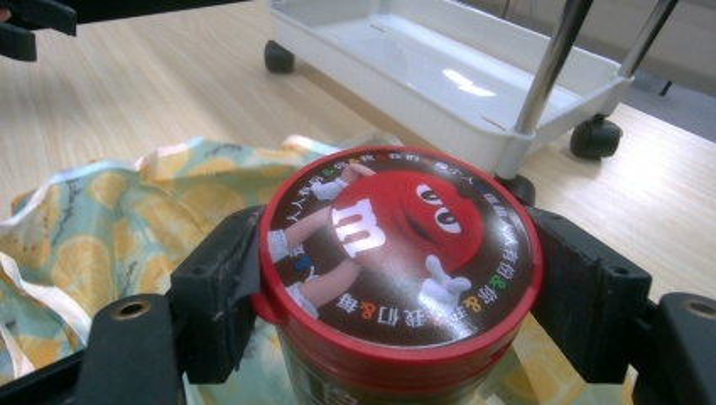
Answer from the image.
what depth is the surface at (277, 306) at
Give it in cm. 7.3 centimeters
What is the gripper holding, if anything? The gripper is holding a tub with a red-rimmed lid.
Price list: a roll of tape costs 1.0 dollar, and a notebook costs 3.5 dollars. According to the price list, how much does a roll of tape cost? A roll of tape costs 1.0 dollar.
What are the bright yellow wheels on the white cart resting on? The wheels are black, not yellow.
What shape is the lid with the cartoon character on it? Round, like a disc
